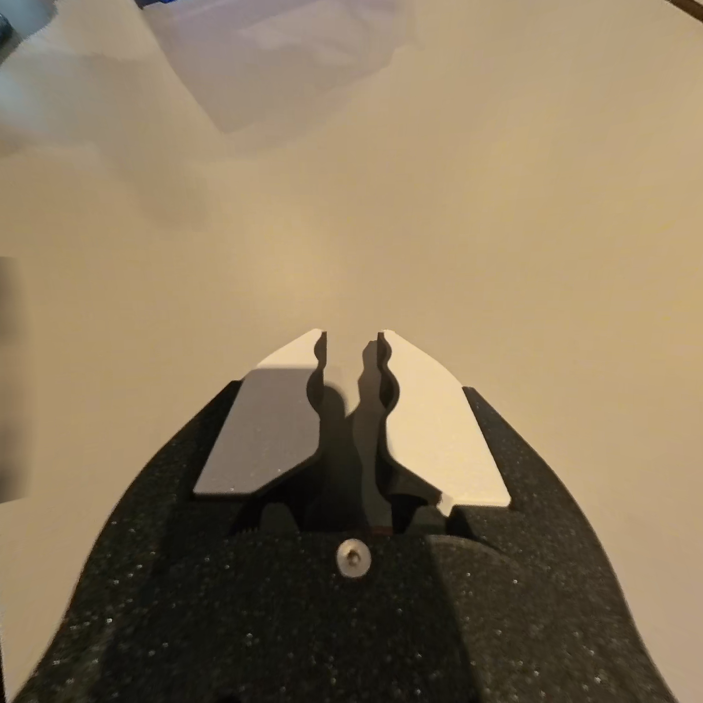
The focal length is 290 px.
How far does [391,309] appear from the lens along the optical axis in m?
0.17

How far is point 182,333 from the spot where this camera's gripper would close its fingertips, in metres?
0.10

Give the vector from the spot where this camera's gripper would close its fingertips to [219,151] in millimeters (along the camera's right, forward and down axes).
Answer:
(-95, 71, -134)

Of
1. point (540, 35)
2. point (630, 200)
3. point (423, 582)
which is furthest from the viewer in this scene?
point (540, 35)

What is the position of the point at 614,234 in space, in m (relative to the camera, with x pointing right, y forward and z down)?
(0.162, 0.181, -0.072)

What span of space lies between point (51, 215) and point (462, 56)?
330mm

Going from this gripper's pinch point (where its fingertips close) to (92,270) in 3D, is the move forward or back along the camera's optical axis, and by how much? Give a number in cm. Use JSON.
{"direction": "forward", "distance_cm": 4.0}

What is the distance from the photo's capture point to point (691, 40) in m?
0.24

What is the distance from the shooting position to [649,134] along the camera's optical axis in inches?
8.13

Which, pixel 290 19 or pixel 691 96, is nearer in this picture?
pixel 691 96

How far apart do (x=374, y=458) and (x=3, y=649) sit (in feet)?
0.57

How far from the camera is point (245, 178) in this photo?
205 millimetres

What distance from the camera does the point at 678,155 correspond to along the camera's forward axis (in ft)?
0.65

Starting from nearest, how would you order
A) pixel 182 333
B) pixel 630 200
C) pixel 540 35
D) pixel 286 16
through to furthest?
pixel 182 333
pixel 630 200
pixel 540 35
pixel 286 16

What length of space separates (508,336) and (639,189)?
0.469 ft

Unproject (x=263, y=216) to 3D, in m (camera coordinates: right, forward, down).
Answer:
(-0.058, 0.194, -0.089)

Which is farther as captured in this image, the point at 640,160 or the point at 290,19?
the point at 290,19

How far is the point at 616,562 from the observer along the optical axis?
0.417 ft

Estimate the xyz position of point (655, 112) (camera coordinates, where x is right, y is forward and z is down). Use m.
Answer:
(0.219, 0.213, -0.173)

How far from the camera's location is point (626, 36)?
0.791 feet

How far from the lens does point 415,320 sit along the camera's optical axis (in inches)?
6.57

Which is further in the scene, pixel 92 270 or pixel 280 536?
pixel 92 270

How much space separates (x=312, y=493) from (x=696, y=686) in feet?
0.57

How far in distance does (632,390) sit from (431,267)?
12.1 cm

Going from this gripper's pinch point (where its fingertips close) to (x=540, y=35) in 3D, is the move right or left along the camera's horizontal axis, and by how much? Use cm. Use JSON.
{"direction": "right", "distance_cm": 15.7}

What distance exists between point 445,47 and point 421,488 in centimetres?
34.0

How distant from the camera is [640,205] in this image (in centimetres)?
18.7
